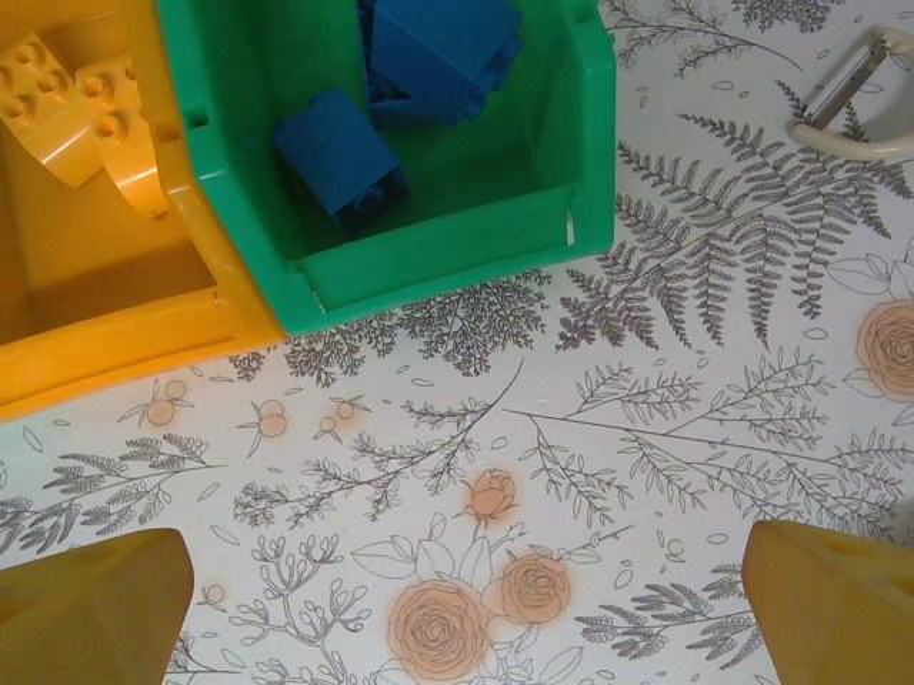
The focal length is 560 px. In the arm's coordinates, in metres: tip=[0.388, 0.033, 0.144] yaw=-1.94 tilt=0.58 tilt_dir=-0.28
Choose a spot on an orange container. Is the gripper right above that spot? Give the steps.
Orange container: at (116, 296)
Spot straight below the gripper: (484, 478)
Error right in the picture ≈ -0.150 m
Error up in the picture ≈ 0.077 m
Picture right, in the arm's axes = (cos(yaw), sin(yaw)) = (cos(-1.94), sin(-1.94)) = (-0.361, -0.933)
Picture up, in the arm's axes = (-sin(yaw), cos(yaw)) = (0.933, -0.361)
Move = error right * picture right + error up * picture up = -0.150 * (-0.361, -0.933) + 0.077 * (0.933, -0.361) = (0.126, 0.112) m
Target = tip + move = (0.388, 0.033) + (0.126, 0.112) = (0.514, 0.145) m
Length of the move = sqrt(0.126^2 + 0.112^2) = 0.169 m
Lined up (within 0.02 m)? 0.169 >= 0.02, so no
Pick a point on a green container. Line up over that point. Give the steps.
Green container: at (267, 50)
Spot straight below the gripper: (484, 478)
Error right in the picture ≈ -0.087 m
Error up in the picture ≈ 0.182 m
Picture right, in the arm's axes = (cos(yaw), sin(yaw)) = (cos(-1.94), sin(-1.94)) = (-0.361, -0.933)
Picture up, in the arm's axes = (-sin(yaw), cos(yaw)) = (0.933, -0.361)
Move = error right * picture right + error up * picture up = -0.087 * (-0.361, -0.933) + 0.182 * (0.933, -0.361) = (0.201, 0.015) m
Target = tip + move = (0.388, 0.033) + (0.201, 0.015) = (0.589, 0.048) m
Length of the move = sqrt(0.201^2 + 0.015^2) = 0.202 m
Lined up already (within 0.02 m)? 0.202 >= 0.02, so no
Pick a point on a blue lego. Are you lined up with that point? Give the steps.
Blue lego: at (347, 164)
Spot straight below the gripper: (484, 478)
Error right in the picture ≈ -0.045 m
Error up in the picture ≈ 0.114 m
Picture right, in the arm's axes = (cos(yaw), sin(yaw)) = (cos(-1.94), sin(-1.94)) = (-0.361, -0.933)
Picture up, in the arm's axes = (-sin(yaw), cos(yaw)) = (0.933, -0.361)
Move = error right * picture right + error up * picture up = -0.045 * (-0.361, -0.933) + 0.114 * (0.933, -0.361) = (0.123, 0.001) m
Target = tip + move = (0.388, 0.033) + (0.123, 0.001) = (0.511, 0.034) m
Length of the move = sqrt(0.123^2 + 0.001^2) = 0.123 m
Lined up (within 0.02 m)? 0.123 >= 0.02, so no
